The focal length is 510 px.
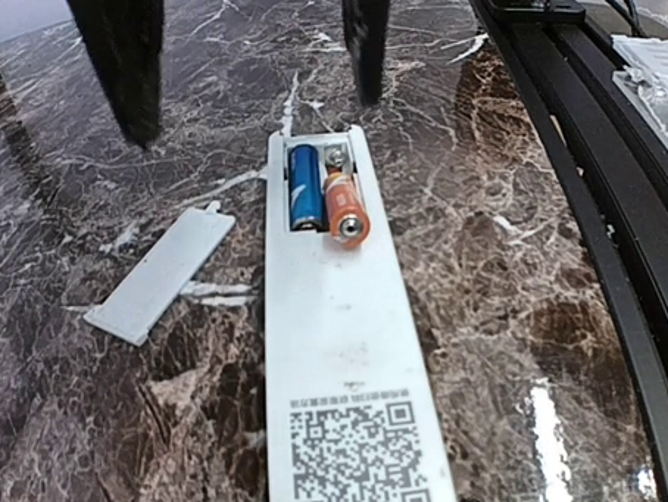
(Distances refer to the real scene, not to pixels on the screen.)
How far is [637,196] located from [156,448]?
0.601ft

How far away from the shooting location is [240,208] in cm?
19.1

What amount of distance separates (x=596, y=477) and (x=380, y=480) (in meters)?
0.06

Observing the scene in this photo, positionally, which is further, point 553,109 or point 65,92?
point 65,92

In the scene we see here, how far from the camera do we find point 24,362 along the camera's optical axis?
147 millimetres

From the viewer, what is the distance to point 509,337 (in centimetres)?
13.2

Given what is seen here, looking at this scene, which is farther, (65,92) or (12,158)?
(65,92)

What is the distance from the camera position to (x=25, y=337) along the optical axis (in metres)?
0.16

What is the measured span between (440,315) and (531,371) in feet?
0.10

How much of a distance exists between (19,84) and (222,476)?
0.42 m

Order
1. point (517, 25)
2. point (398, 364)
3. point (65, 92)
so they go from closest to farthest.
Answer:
point (398, 364), point (517, 25), point (65, 92)

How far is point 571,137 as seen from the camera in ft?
0.68

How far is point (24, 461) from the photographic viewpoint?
0.394 ft

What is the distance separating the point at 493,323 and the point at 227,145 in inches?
5.86

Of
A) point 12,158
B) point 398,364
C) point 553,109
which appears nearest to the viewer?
point 398,364

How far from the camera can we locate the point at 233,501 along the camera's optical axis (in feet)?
0.36

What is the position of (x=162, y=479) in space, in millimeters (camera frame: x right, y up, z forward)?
(-44, -58, 115)

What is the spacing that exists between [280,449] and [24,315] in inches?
5.03

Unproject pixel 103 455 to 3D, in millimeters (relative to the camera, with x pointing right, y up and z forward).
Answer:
(-63, -55, 120)

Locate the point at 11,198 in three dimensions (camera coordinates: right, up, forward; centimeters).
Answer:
(-17.1, 2.8, 22.9)

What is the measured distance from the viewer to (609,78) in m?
0.24

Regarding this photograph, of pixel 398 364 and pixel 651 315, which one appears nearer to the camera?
pixel 398 364

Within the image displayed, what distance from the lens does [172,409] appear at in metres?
0.13
